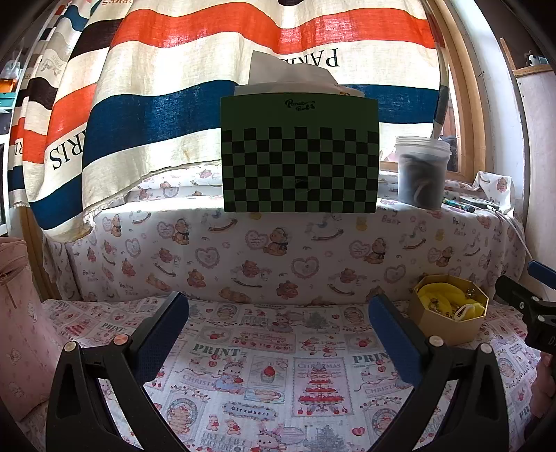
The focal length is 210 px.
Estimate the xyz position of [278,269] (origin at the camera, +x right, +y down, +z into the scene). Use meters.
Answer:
(0.002, 0.049, 0.275)

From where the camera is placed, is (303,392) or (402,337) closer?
(402,337)

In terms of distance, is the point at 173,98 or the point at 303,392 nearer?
the point at 303,392

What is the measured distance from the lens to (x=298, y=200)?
22.4 cm

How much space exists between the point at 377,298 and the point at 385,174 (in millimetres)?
306

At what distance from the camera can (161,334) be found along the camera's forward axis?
73mm

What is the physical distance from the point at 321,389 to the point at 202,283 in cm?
21.2

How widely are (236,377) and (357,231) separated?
0.699ft

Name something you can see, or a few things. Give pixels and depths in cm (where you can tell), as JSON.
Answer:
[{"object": "green checkered tissue box", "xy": [298, 153], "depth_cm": 20.7}, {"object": "striped curtain", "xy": [208, 70], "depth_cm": 19.7}, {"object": "pink bag", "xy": [17, 313]}]

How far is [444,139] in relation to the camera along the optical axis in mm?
390

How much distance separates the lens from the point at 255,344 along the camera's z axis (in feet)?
0.70

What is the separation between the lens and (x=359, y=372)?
169mm

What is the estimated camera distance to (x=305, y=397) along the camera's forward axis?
0.15 metres

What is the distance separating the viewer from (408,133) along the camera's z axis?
266mm

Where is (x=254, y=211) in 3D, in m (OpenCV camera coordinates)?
(-0.025, -0.022, 0.232)

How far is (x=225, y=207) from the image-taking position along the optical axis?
0.763 ft

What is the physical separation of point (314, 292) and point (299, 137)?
0.657 feet

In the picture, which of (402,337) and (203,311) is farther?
(203,311)
